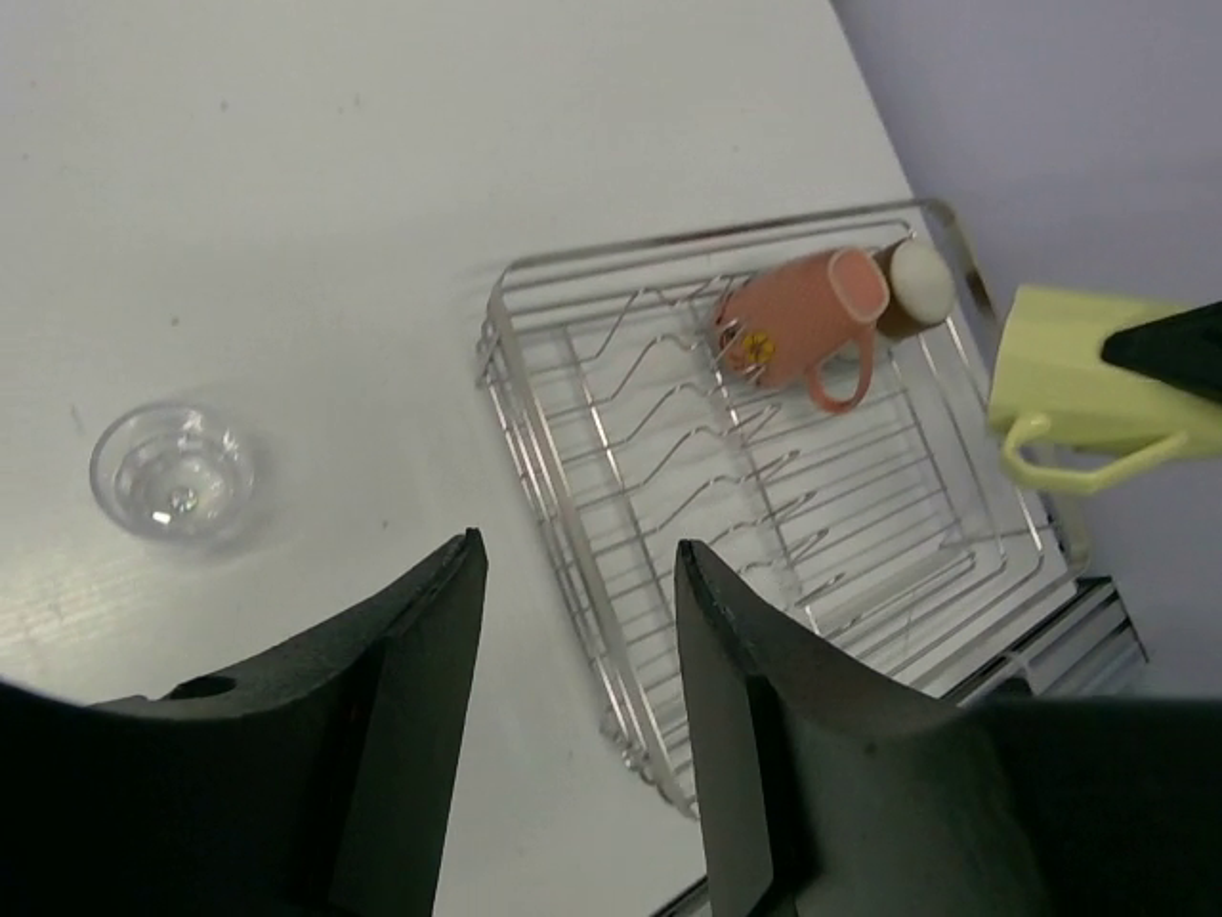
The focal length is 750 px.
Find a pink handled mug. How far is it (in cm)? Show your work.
Position in the image: (778, 325)
Edges: (740, 289), (873, 341)
Size in pixels = sqrt((873 - 740)^2 + (341 - 289)^2) = 143 px
Actual size ≈ 9.7 cm
Distance = focal length * actual size / size in pixels = 750 * 9.7 / 143 = 50.9 cm
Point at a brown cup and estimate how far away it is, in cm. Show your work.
Position in the image: (919, 276)
Edges: (913, 239), (918, 332)
Size in pixels = sqrt((918 - 913)^2 + (332 - 239)^2) = 93 px
Actual size ≈ 6.9 cm
Distance = focal length * actual size / size in pixels = 750 * 6.9 / 93 = 55.6 cm
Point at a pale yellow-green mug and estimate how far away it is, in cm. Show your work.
Position in the image: (1054, 392)
Edges: (1097, 490), (1120, 297)
Size in pixels = sqrt((1120 - 1097)^2 + (490 - 297)^2) = 194 px
Actual size ≈ 9.0 cm
Distance = focal length * actual size / size in pixels = 750 * 9.0 / 194 = 34.8 cm
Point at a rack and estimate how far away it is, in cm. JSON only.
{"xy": [875, 520], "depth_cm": 62.0}
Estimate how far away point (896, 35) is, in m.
0.756
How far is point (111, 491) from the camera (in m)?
0.377
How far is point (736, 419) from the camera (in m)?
0.573
